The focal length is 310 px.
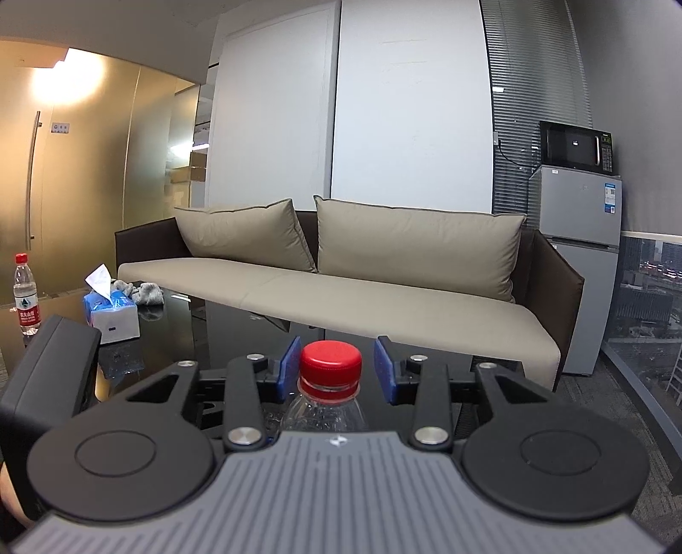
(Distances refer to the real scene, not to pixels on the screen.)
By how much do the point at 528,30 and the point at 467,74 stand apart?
1063 millimetres

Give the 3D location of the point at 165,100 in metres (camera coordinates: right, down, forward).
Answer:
(-1.927, -1.864, 2.788)

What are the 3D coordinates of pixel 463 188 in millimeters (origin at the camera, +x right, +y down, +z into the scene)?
(682, -434, 1604)

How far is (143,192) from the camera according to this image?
2.861 meters

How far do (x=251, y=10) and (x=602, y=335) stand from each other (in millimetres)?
3799

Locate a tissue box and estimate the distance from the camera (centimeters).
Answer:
(111,314), 52.2 centimeters

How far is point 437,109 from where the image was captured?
1.576m

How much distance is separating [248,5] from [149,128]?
1660mm

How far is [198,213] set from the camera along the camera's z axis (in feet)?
5.934

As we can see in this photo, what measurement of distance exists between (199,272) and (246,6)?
2.797m

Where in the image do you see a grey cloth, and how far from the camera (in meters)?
(141, 292), 0.788 meters

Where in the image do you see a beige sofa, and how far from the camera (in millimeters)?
[341, 290], 1270 millimeters

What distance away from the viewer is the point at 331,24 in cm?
166.7

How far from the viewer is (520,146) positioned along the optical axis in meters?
1.838

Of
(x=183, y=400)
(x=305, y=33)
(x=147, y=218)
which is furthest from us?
(x=147, y=218)

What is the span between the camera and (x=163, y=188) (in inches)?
122.55

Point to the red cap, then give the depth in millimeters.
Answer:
[330, 365], 123 millimeters

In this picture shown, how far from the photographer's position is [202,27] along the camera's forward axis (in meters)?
2.763

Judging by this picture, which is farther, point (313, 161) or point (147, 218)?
point (147, 218)

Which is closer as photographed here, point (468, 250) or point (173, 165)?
point (468, 250)

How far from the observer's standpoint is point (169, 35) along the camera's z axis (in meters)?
2.413
